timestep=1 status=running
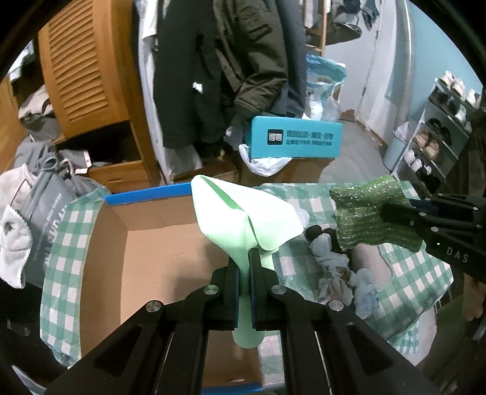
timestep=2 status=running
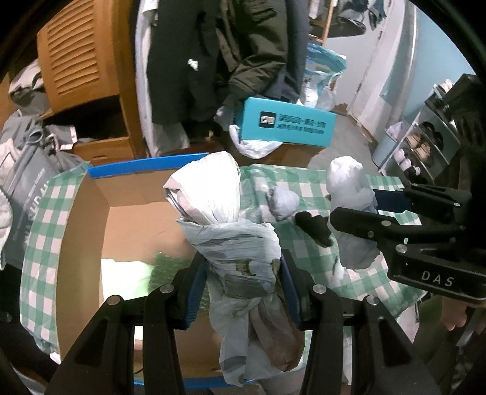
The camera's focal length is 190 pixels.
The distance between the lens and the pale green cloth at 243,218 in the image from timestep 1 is one hundred sixteen millimetres.
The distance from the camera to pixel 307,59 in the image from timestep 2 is four hundred sixty-one millimetres.
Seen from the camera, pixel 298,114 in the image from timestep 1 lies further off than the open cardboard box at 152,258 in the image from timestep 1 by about two hundred eighteen millimetres.
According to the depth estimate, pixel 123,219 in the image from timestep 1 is three hundred thirty millimetres from the camera.
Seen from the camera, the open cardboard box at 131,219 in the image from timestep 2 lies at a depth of three hundred fifteen millimetres.
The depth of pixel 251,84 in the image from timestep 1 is four hundred eighty-one millimetres.
